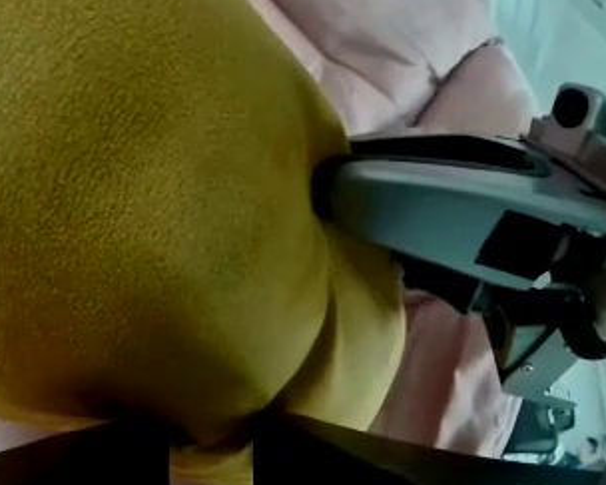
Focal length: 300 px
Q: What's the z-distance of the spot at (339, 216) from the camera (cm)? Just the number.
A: 9.8
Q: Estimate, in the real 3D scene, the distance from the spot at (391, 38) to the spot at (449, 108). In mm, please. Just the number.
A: 106
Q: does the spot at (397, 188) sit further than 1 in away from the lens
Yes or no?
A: Yes
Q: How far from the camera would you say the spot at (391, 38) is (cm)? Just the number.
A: 23.3
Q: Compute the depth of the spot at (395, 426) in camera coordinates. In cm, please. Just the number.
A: 20.6
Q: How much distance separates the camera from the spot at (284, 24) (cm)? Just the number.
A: 20.5
